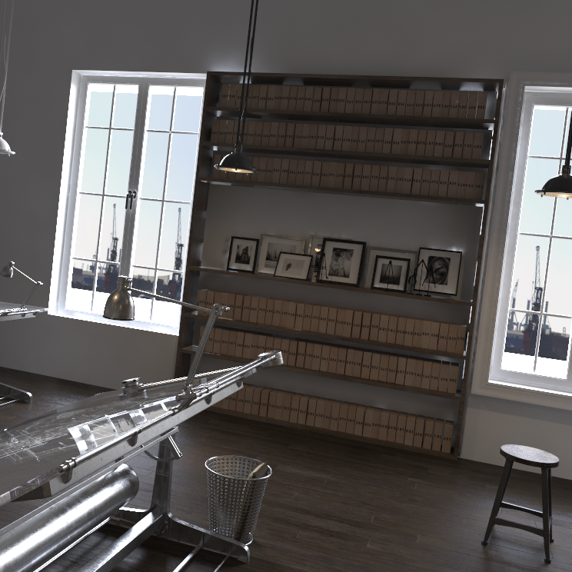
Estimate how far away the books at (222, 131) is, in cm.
617.7
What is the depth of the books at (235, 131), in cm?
612.9
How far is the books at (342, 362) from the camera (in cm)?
582.4
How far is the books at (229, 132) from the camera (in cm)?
615.1
